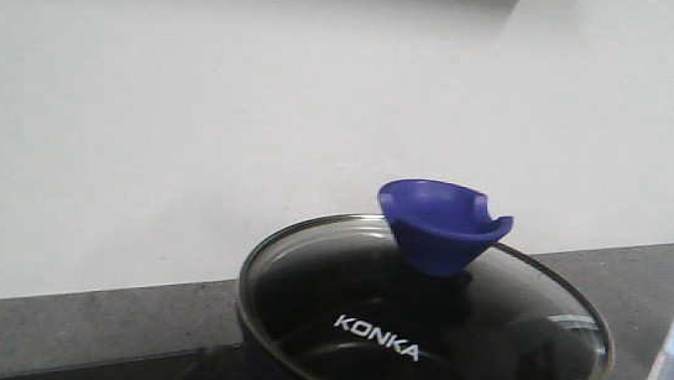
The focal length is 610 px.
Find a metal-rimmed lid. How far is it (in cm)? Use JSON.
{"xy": [418, 348], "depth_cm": 23.3}
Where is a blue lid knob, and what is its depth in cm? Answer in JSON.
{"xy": [432, 237], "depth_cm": 24.1}
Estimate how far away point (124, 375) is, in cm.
41.5
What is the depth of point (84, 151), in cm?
44.6
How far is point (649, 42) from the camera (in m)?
0.603
